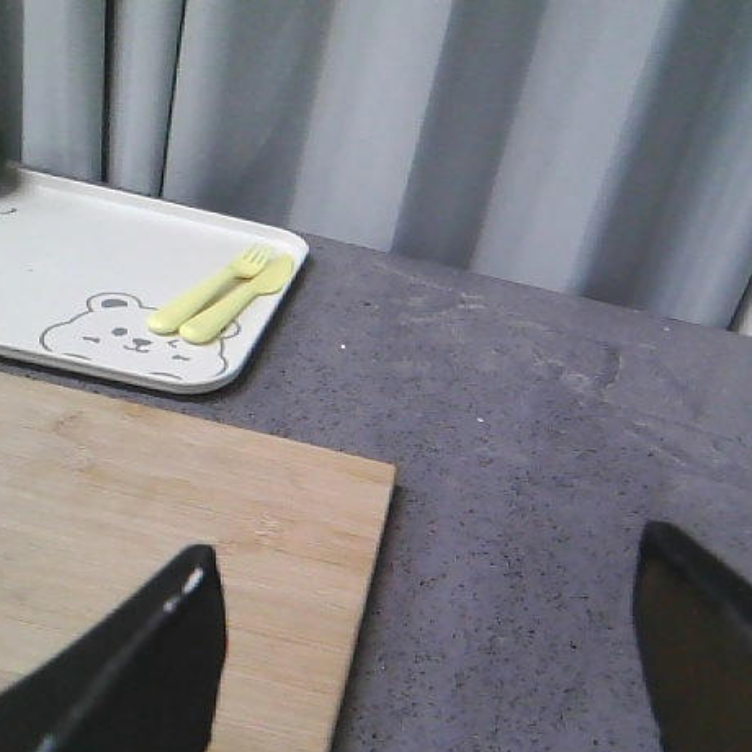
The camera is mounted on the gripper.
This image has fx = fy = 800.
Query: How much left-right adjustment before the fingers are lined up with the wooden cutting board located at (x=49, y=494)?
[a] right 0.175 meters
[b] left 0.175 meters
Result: [b]
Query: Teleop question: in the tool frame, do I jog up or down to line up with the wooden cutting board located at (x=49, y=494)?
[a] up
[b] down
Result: [b]
